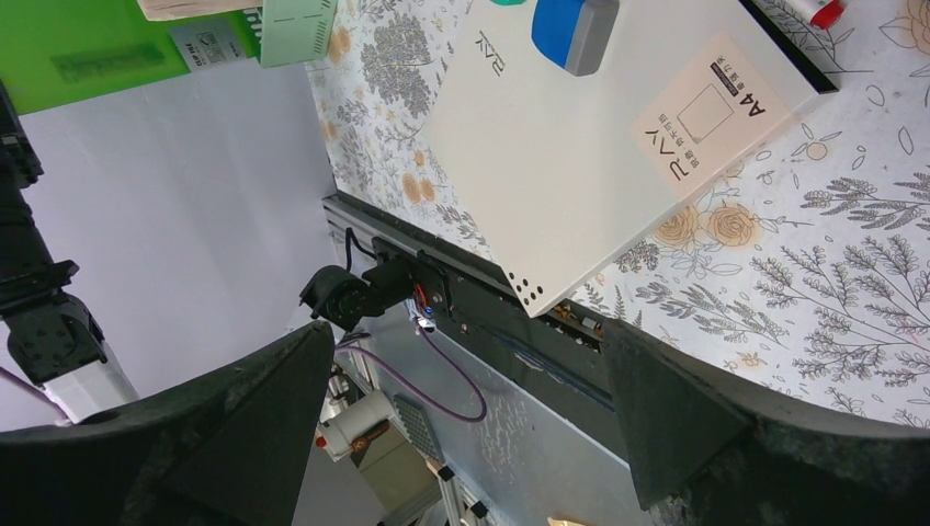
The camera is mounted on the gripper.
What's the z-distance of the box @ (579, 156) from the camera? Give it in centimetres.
The depth is 35.1 cm.
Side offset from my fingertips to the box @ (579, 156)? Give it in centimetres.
Should be 8.2 cm right.
